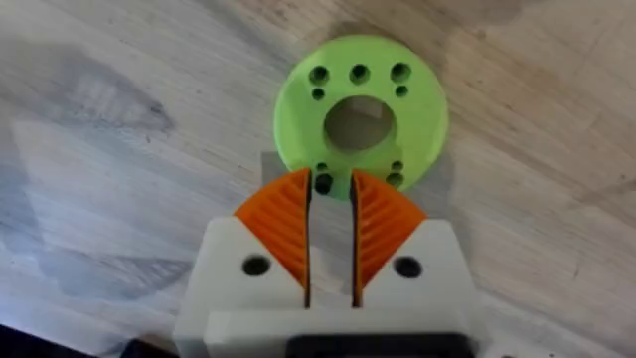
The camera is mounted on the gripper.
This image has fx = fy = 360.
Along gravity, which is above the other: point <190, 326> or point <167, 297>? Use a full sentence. The one that's higher is point <190, 326>.
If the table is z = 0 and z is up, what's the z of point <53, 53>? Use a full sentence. Relative to the table, the height of point <53, 53> is 0.0 cm.
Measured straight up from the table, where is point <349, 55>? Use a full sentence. Measured up from the table, point <349, 55> is at 2.3 cm.
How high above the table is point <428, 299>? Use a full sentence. Measured up from the table, point <428, 299> is at 13.6 cm.
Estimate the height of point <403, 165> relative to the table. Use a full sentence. Relative to the table, the height of point <403, 165> is 2.1 cm.
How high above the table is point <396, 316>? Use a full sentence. Measured up from the table, point <396, 316> is at 14.2 cm.
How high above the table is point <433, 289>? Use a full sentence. Measured up from the table, point <433, 289> is at 13.3 cm.
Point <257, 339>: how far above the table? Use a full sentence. Relative to the table, the height of point <257, 339> is 14.9 cm.
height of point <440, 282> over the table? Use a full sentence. Point <440, 282> is 13.1 cm above the table.
